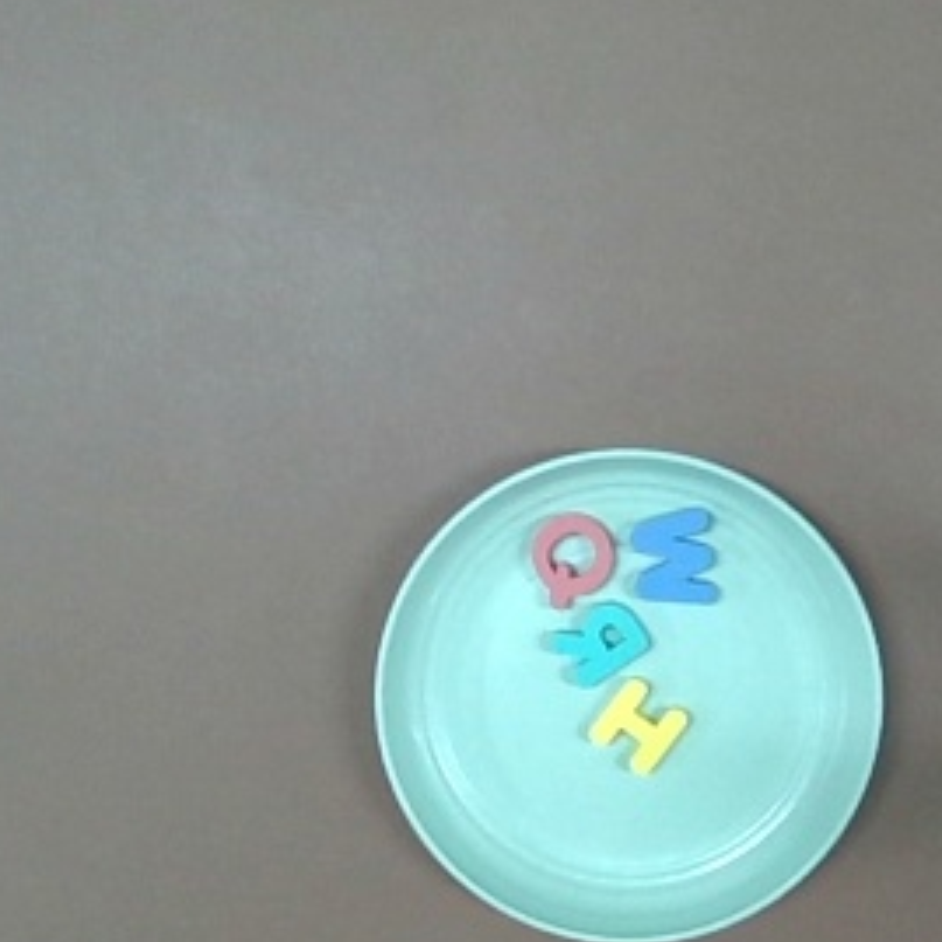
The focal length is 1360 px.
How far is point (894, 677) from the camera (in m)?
0.560
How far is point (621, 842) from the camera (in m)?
0.565
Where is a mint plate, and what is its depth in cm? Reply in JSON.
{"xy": [460, 782], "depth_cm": 55.7}
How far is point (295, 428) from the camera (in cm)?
54.7
